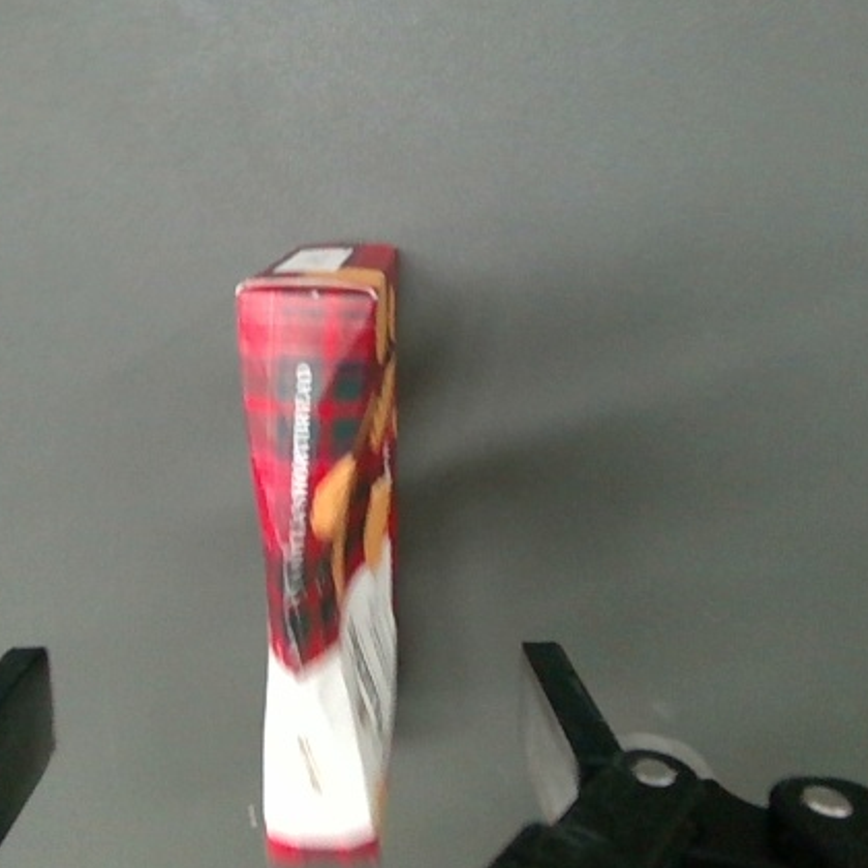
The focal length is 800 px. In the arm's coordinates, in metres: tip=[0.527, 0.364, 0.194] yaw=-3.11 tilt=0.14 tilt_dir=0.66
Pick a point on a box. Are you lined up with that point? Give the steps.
Box: pixel (331, 507)
Where the gripper would land: (327, 498)
Error right in the picture ≈ 0.001 m
Error up in the picture ≈ -0.004 m
Picture right, in the arm's axes = (cos(yaw), sin(yaw)) = (cos(-3.11), sin(-3.11)) = (-1.000, -0.032)
Picture up, in the arm's axes = (-sin(yaw), cos(yaw)) = (0.032, -1.000)
Move = error right * picture right + error up * picture up = 0.001 * (-1.000, -0.032) + (-0.004) * (0.032, -1.000) = (-0.001, 0.004) m
Goal = tip + move = (0.527, 0.364) + (-0.001, 0.004) = (0.526, 0.368) m
Distance to move = sqrt((-0.001)^2 + 0.004^2) = 0.004 m
Lined up (within 0.02 m)? 0.004 < 0.02, so yes
